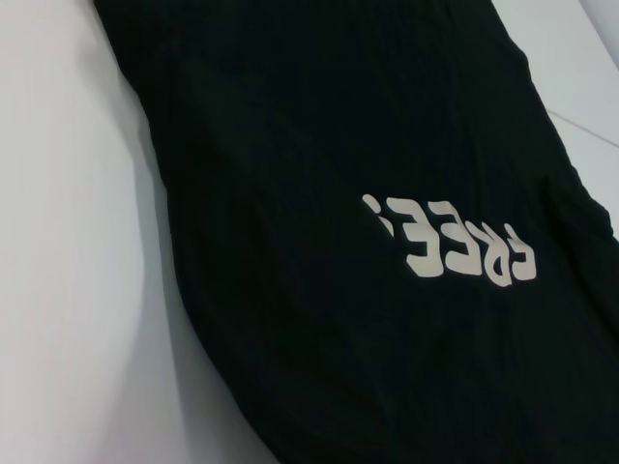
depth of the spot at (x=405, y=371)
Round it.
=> 11 inches.
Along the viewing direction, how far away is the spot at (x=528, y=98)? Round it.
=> 23 inches.
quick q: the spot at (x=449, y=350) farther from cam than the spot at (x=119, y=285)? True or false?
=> True.
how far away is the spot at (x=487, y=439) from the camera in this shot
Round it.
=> 12 inches.
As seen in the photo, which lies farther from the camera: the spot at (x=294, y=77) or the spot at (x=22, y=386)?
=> The spot at (x=294, y=77).
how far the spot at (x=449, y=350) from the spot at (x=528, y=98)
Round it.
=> 14 inches.
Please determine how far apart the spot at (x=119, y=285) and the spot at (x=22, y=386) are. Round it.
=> 2 inches.
